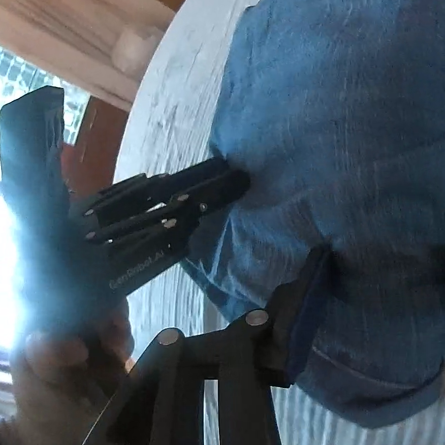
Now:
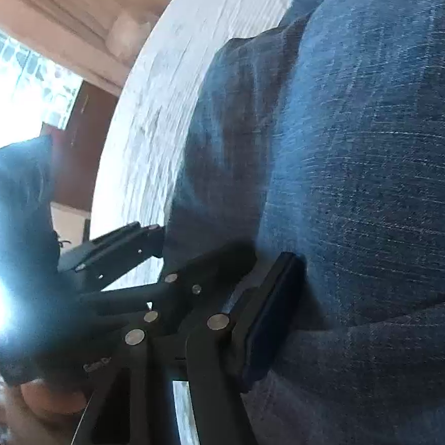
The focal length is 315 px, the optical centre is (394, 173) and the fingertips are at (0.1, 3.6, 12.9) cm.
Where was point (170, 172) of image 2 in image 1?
[189, 154]
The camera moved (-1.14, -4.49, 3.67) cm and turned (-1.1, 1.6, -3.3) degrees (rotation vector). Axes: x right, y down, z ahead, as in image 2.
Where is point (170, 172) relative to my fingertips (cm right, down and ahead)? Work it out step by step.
Match in image 1: (189, 154)
Lens distortion: too large to triangulate
Estimated depth ~ 25.5 cm
Right of the camera ~ -22.2 cm
Down from the camera ~ -0.1 cm
From the fingertips = (right, down, depth) - fingertips = (-22.2, -0.1, 25.5) - (0.1, 3.6, 12.9) = (-22.3, -3.7, 12.6) cm
Would the fingertips close on that exact spot? no
